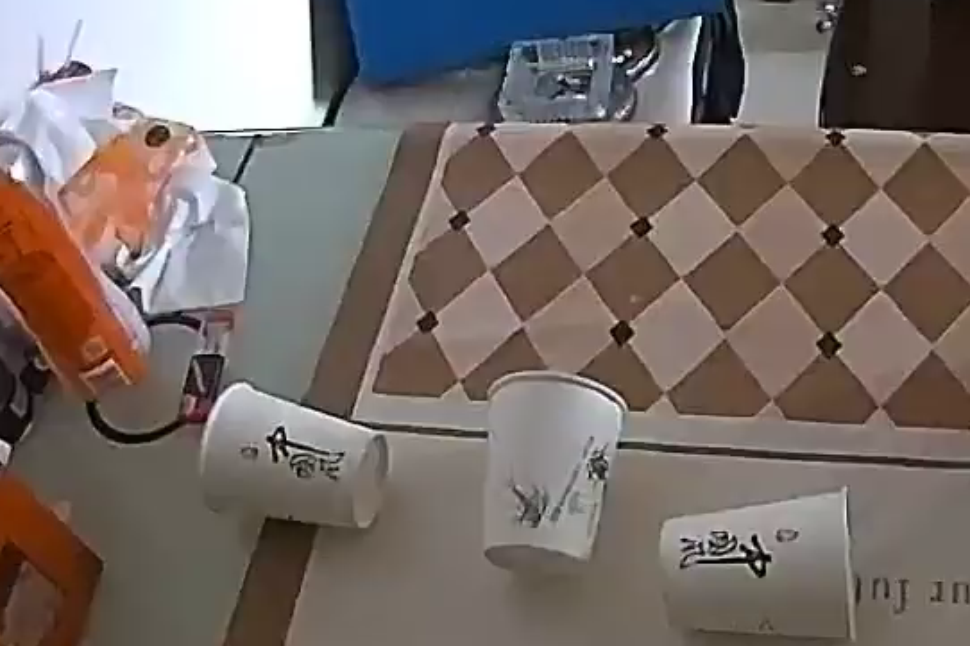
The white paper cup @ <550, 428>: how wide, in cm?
6.2 centimetres
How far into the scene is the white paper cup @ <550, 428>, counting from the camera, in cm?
55.1 centimetres
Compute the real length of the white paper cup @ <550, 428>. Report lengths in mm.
100 millimetres
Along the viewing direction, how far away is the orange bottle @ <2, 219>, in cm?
52.5 centimetres
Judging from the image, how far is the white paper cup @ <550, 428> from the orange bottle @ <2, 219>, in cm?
32.5 centimetres
